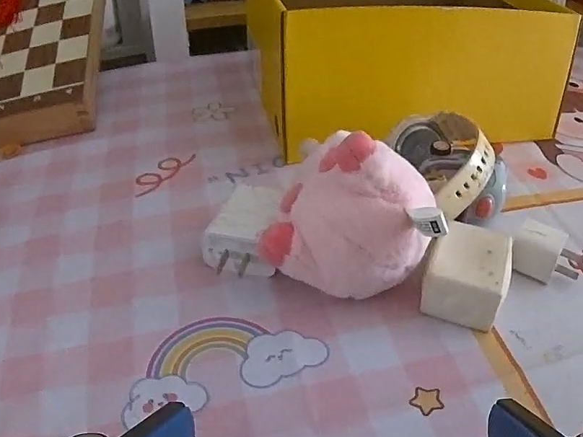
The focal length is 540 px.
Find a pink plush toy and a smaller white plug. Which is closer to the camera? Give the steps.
Pink plush toy: at (351, 228), depth: about 25.5 cm
Smaller white plug: at (540, 249), depth: about 29.4 cm
Comparison: 25.5 < 29.4
Answer: pink plush toy
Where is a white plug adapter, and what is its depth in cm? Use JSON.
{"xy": [236, 231], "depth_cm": 29.2}
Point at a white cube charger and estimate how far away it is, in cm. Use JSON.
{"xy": [467, 280], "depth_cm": 26.7}
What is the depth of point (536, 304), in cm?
29.7
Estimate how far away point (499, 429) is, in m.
0.13
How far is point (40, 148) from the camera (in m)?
0.41
